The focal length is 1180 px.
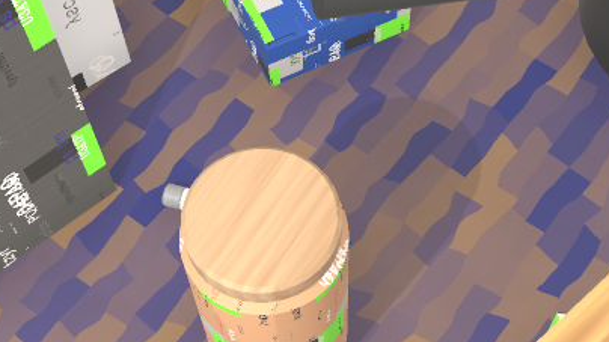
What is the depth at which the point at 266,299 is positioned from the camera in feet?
1.604

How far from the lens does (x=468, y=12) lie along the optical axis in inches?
28.34

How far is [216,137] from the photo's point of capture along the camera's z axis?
0.685m

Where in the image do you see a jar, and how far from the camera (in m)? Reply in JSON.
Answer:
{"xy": [269, 268], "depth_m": 0.485}

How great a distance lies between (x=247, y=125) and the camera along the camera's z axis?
0.688 metres

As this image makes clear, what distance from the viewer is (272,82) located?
0.694m

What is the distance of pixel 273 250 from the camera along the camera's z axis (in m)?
0.489

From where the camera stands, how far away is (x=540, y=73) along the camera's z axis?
0.700 m
